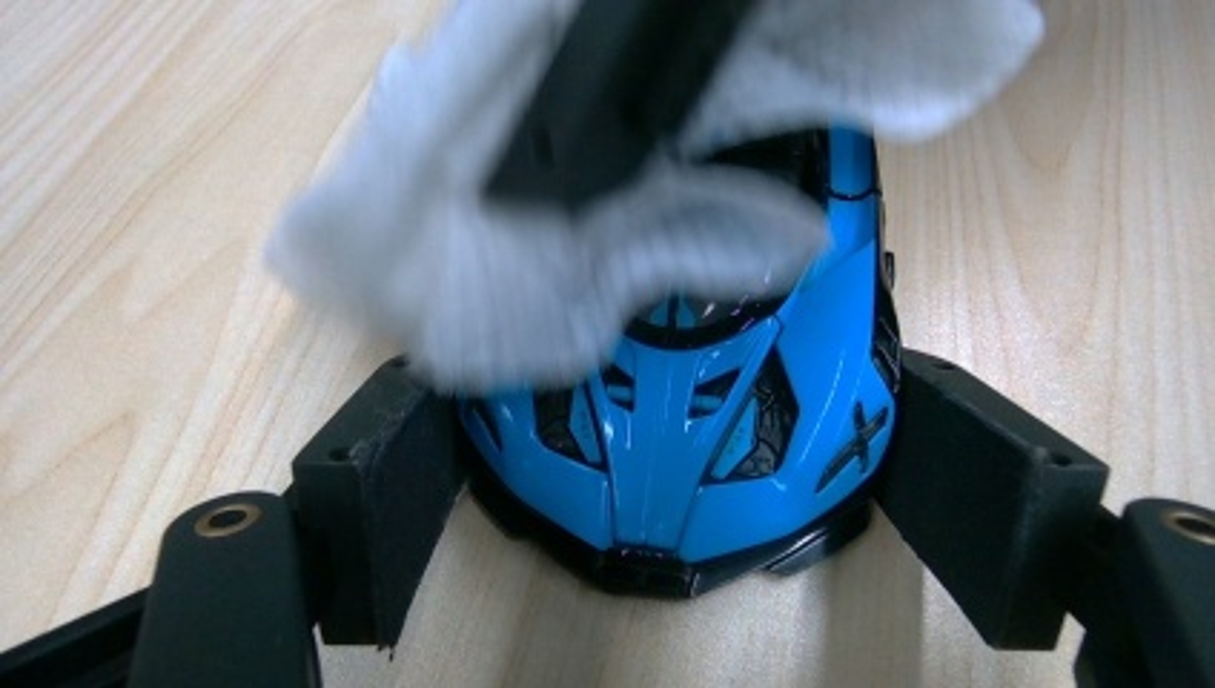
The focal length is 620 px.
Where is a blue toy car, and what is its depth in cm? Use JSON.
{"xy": [680, 471], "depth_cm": 7.6}
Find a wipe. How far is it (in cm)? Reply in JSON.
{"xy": [502, 288], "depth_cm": 6.7}
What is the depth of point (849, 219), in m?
0.09
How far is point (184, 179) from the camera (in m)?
0.15
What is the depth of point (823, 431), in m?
0.08
